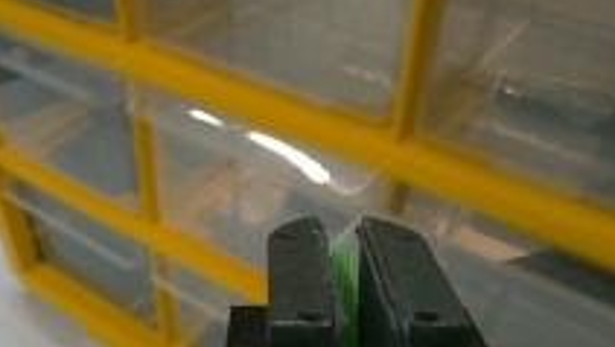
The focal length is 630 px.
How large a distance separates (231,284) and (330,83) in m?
0.113

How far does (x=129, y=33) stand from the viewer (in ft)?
0.824

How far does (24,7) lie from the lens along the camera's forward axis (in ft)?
0.932

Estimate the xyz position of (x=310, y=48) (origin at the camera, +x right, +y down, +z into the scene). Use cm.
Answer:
(0.1, -4.1, 21.3)

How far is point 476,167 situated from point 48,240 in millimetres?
294

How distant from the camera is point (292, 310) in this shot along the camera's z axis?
0.262ft

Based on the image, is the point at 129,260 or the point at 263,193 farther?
the point at 129,260

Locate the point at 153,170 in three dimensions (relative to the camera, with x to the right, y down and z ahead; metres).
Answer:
(-0.071, -0.001, 0.289)

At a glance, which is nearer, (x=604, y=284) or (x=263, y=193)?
(x=604, y=284)

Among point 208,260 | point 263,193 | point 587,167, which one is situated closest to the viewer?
point 587,167

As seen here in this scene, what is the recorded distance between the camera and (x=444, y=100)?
0.638 feet

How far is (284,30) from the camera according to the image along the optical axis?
0.216 m

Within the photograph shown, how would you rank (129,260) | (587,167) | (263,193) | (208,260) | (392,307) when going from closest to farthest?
(392,307)
(587,167)
(263,193)
(208,260)
(129,260)

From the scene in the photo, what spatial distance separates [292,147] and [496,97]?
0.075 metres

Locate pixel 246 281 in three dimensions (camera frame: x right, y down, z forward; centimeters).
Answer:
(-2.7, 4.8, 28.0)

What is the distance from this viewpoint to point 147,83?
0.832 ft

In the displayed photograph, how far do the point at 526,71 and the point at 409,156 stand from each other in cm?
4.3

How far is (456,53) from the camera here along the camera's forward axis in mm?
186

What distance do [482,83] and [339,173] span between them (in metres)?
0.059

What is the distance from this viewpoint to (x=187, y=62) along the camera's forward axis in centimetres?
24.4

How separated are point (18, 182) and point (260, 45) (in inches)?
8.17

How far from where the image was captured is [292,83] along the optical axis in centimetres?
22.3

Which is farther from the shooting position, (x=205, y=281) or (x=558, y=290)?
(x=205, y=281)
